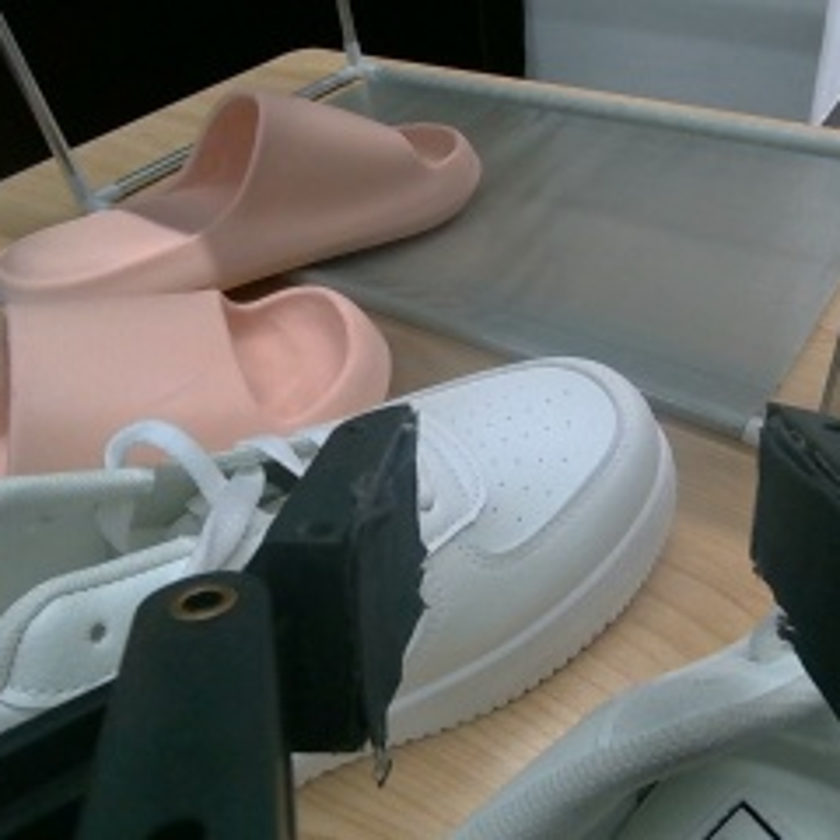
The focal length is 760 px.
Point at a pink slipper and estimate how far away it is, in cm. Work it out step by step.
Position in the image: (306, 183)
Endpoints: (206, 124), (251, 279)
Span in pixels = √((251 - 206)² + (279 - 124)²) = 161 px
True span ≈ 8.9 cm
Distance from the camera = focal length × true span / span in pixels = 760 × 8.9 / 161 = 42.0 cm
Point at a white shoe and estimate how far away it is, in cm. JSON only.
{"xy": [712, 754], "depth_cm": 11.3}
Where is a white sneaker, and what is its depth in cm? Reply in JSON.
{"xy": [544, 449], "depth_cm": 22.4}
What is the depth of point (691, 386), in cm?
32.0
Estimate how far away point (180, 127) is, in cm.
58.9
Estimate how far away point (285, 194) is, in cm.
38.3
